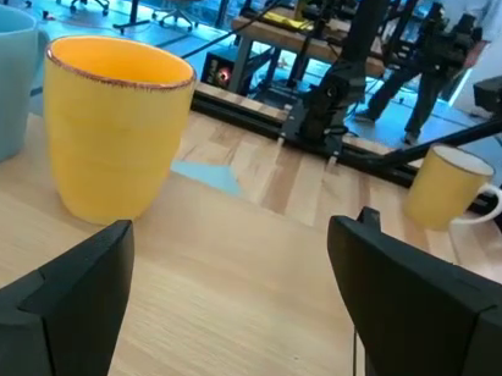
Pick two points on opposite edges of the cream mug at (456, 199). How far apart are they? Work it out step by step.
Actual size ≈ 12.8 cm
Opposite edges: (443, 228), (477, 156)
Apparent size = √((477 − 443)² + (228 − 156)²) = 80 px
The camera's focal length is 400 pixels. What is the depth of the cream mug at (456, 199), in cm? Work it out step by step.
Distance from the camera = focal length × actual size ÷ apparent size = 400 × 12.8 ÷ 80 = 64.0 cm
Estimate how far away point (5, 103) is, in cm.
27.0
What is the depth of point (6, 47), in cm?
24.5
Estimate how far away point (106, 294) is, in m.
0.08
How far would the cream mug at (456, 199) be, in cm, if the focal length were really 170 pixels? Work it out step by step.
Distance from the camera = focal length × actual size ÷ apparent size = 170 × 12.8 ÷ 80 = 27.2 cm
